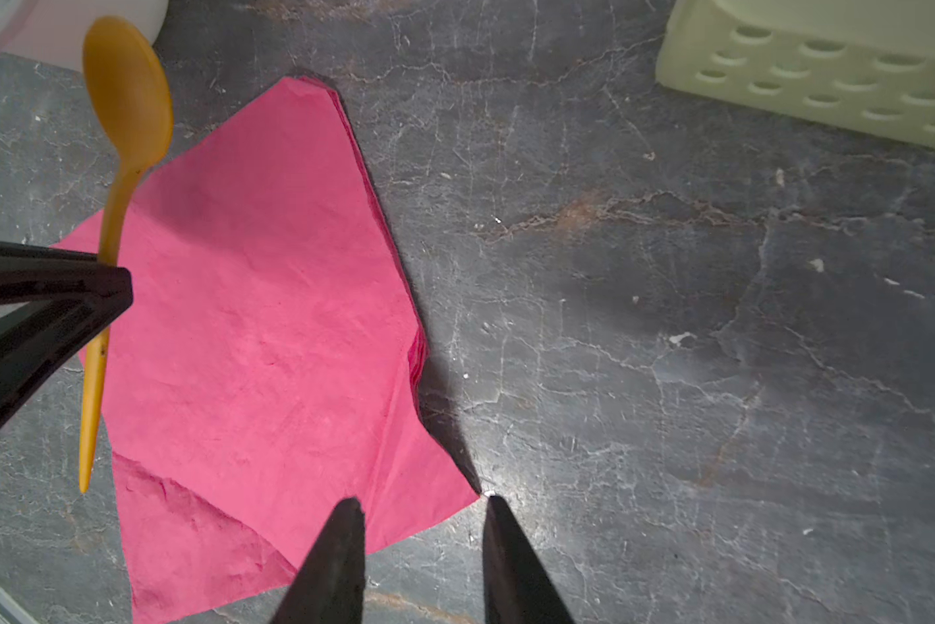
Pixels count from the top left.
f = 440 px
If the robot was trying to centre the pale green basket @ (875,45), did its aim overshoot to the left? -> Yes.
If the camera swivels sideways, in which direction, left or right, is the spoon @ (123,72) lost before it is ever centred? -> Right.
